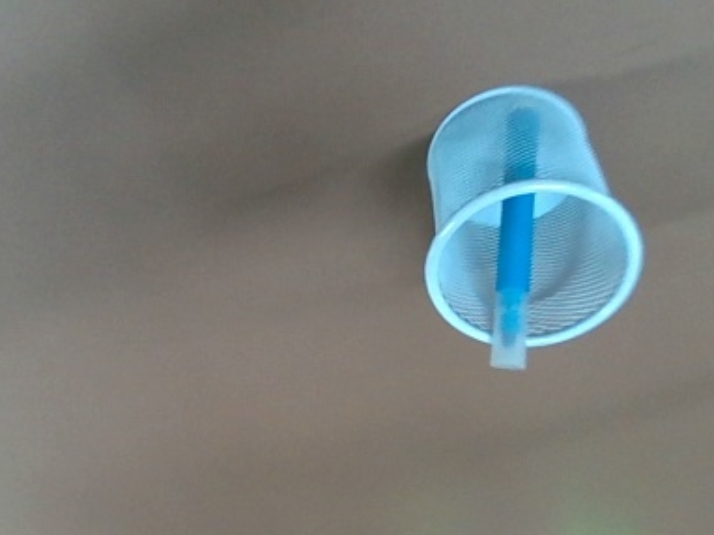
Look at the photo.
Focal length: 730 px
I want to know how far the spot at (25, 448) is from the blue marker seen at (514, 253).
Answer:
about 0.435 meters
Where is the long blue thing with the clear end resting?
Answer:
It is inside the light blue mesh cup.
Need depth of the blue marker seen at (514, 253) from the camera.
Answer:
about 0.350 meters
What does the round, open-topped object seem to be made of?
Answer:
It seems to be made of wire mesh, probably metal.
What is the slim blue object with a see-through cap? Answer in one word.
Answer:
Marker
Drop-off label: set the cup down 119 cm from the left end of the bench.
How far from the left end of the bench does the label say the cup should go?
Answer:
119 cm
